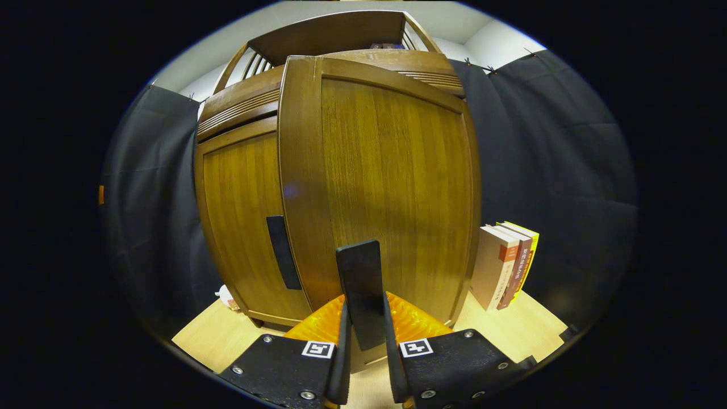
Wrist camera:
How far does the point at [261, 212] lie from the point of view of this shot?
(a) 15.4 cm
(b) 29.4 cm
(b)
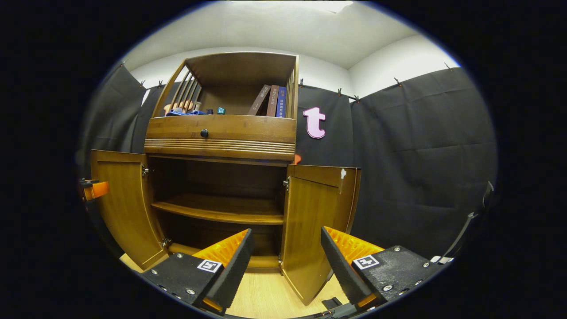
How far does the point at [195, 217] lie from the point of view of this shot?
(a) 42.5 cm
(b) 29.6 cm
(a)
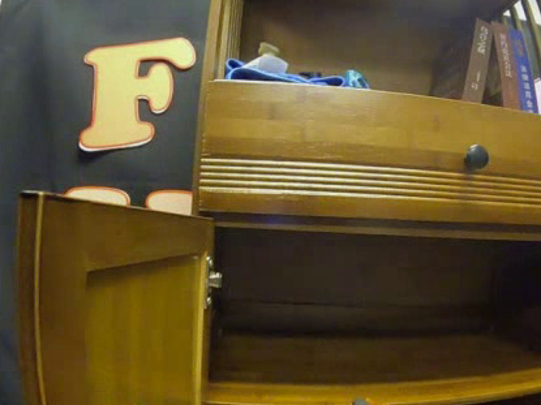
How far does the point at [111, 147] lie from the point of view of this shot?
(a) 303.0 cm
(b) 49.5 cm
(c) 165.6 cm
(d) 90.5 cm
(d)
